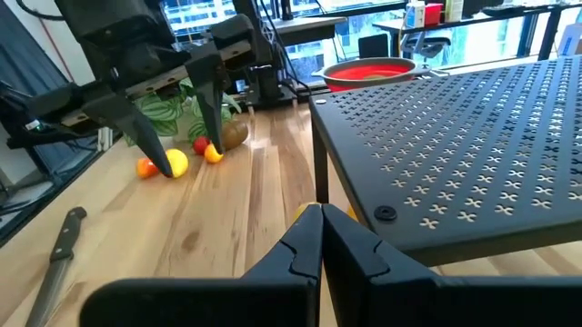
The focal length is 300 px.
camera range gap the spot at 284,14 over the spot at 119,26 = 1281 mm
3D dist the spot at 119,26 to the spot at 326,103 = 171 mm
farther object (the spot at 435,249 | the spot at 326,103) = The spot at 326,103
greater camera distance (the spot at 477,19, the spot at 383,203) = The spot at 477,19
